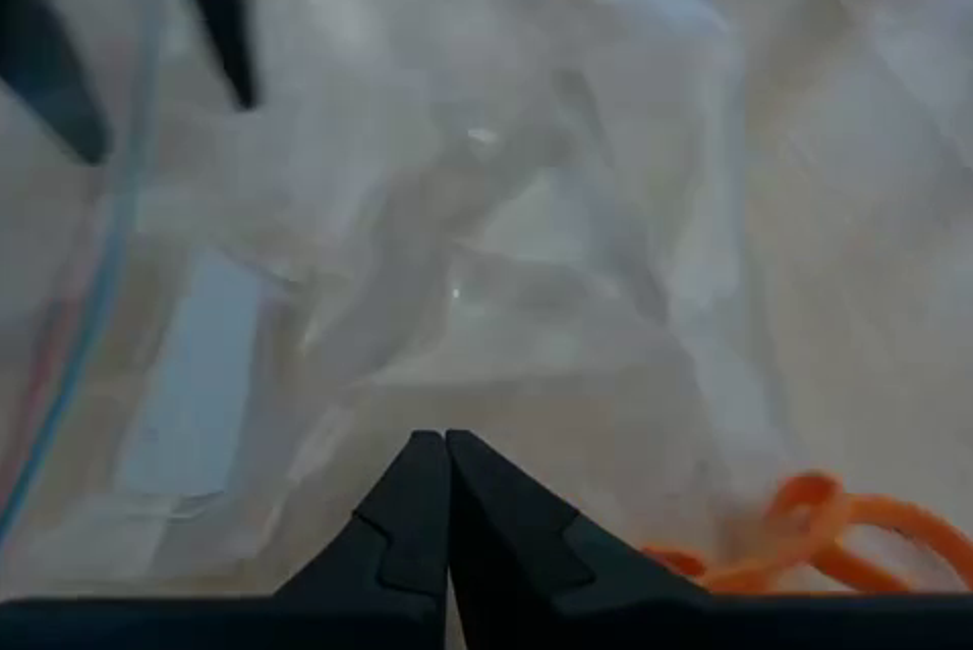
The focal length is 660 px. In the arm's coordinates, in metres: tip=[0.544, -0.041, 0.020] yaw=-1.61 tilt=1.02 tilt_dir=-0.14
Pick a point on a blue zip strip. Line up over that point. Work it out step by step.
Blue zip strip: pixel (98, 300)
Going straight down, the gripper lands at: (436, 491)
Offset right in the image ≈ -0.067 m
Offset up in the image ≈ 0.034 m
Image right, in the arm's axes = (cos(yaw), sin(yaw)) = (cos(-1.61), sin(-1.61)) = (-0.039, -0.999)
Image up, in the arm's axes = (-sin(yaw), cos(yaw)) = (0.999, -0.039)
Move = offset right * image right + offset up * image up = -0.067 * (-0.039, -0.999) + 0.034 * (0.999, -0.039) = (0.037, 0.066) m
New position = tip + move = (0.544, -0.041) + (0.037, 0.066) = (0.581, 0.025) m
Distance to move = sqrt(0.037^2 + 0.066^2) = 0.076 m
Lined up before the move (within 0.02 m)? 0.076 >= 0.02, so no
